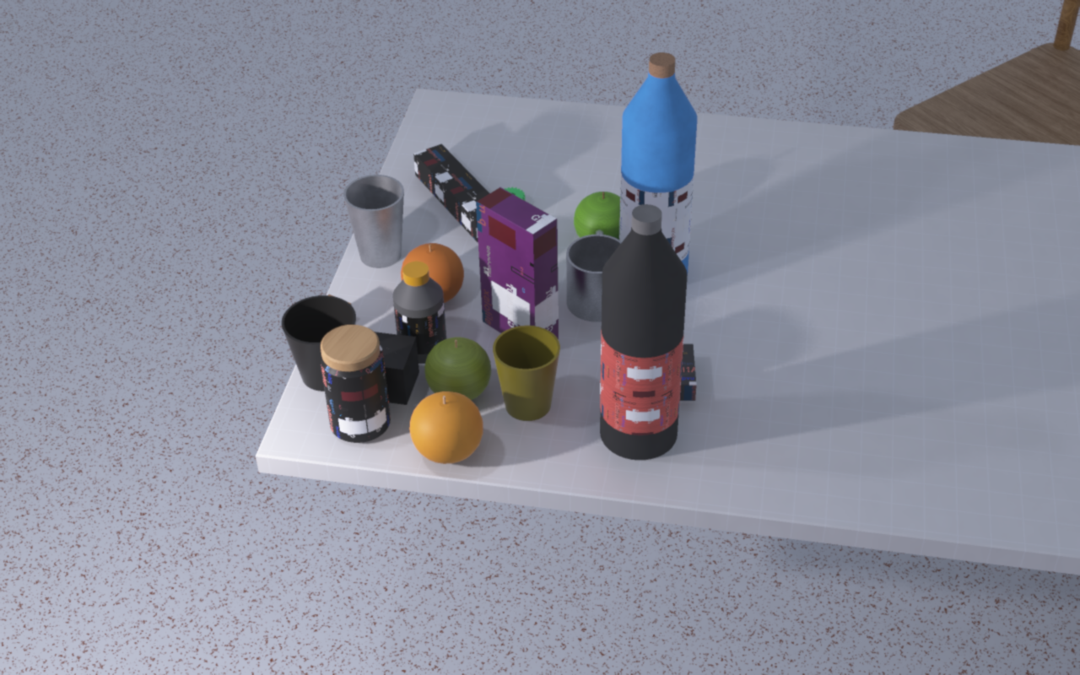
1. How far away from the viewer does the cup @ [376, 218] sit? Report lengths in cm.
About 190 centimetres
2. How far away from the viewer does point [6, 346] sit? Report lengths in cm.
About 281 centimetres
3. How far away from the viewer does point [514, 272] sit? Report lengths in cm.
About 178 centimetres
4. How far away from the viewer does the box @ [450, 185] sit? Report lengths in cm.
About 203 centimetres
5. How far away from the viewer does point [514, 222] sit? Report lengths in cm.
About 173 centimetres
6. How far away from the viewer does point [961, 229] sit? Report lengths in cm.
About 200 centimetres
